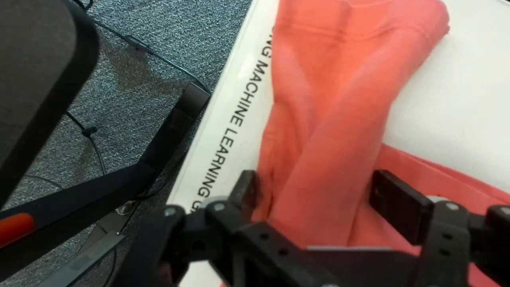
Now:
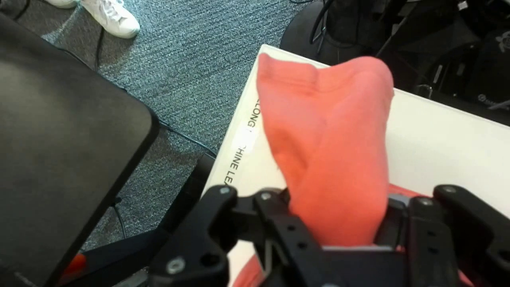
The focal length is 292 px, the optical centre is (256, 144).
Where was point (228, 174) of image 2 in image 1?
[225, 135]
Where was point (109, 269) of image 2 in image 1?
[79, 214]
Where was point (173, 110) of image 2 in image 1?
[153, 28]
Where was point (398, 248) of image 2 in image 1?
on the gripper
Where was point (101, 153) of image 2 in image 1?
out of view
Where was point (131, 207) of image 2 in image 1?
[109, 138]
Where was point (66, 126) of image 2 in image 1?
out of view
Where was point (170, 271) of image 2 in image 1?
on the gripper
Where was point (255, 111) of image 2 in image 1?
[274, 31]
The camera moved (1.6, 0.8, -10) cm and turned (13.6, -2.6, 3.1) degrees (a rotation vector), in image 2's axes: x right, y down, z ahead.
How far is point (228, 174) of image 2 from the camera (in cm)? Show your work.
Same point in image 1: (225, 135)
Lens distortion: small
Without the rotation = (225, 135) rotated by (-13.6, 2.6, -3.1) degrees = (239, 206)
Disparity in y = 206 - 174 = 32 px
Pixels from centre = 206 - 144 = 62 px
Depth = (focal length * move down - pixels from centre * move ahead) / disparity = (292 * 0.8 - 62 * (-10)) / 32 = (233.6 - (-620)) / 32 = 853.6 / 32 = 26.7 cm
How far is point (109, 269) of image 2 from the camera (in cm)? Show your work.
Same point in image 1: (79, 214)
Lens distortion: small
Without the rotation = (79, 214) rotated by (-13.6, 2.6, -3.1) degrees = (87, 300)
Disparity in y = 300 - 269 = 31 px
Pixels from centre = 300 - 144 = 156 px
Depth = (focal length * move down - pixels from centre * move ahead) / disparity = (292 * 0.8 - 156 * (-10)) / 31 = (233.6 - (-1560)) / 31 = 1793.6 / 31 = 57.9 cm
